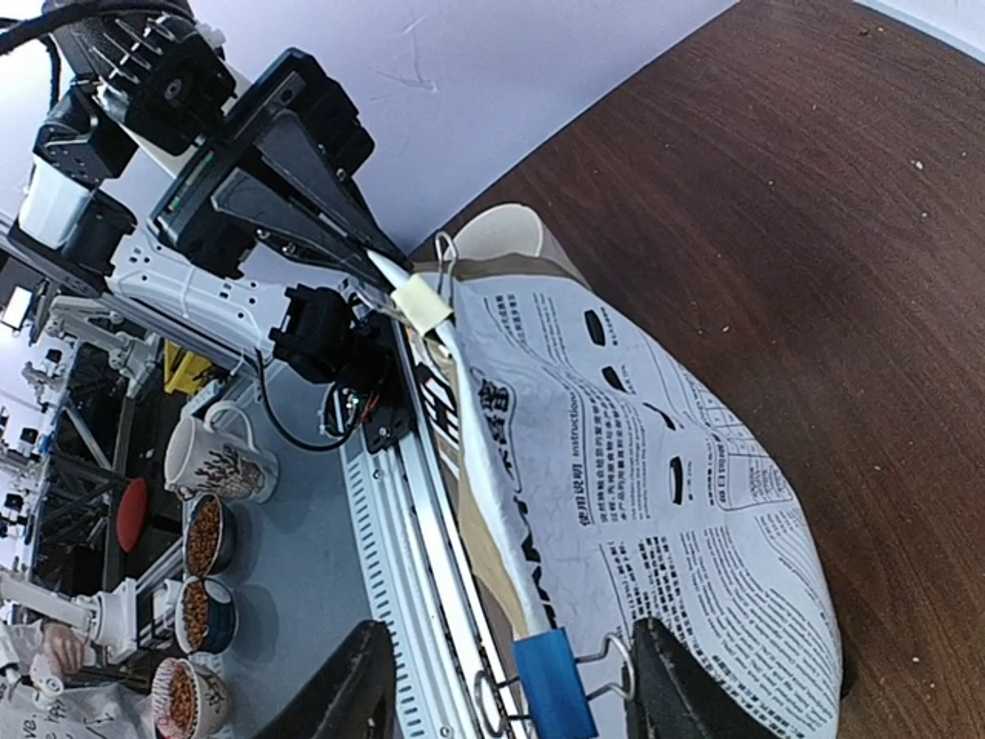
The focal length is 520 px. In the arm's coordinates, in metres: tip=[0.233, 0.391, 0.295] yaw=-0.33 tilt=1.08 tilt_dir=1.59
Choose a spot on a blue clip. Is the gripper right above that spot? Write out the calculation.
Blue clip: at (553, 687)
Going straight down, the gripper lands at: (530, 646)
Offset right in the image ≈ 0.005 m
Offset up in the image ≈ -0.009 m
Image right, in the arm's axes = (cos(yaw), sin(yaw)) = (cos(-0.33), sin(-0.33)) = (0.946, -0.324)
Image up, in the arm's axes = (-sin(yaw), cos(yaw)) = (0.324, 0.946)
Move = offset right × image right + offset up × image up = 0.005 × (0.946, -0.324) + (-0.009) × (0.324, 0.946) = (0.002, -0.010) m
New position = tip + move = (0.233, 0.391) + (0.002, -0.010) = (0.235, 0.381) m
Distance to move = √(0.002² + (-0.010)²) = 0.010 m
Lined up (within 0.02 m)? 0.010 < 0.02, so yes
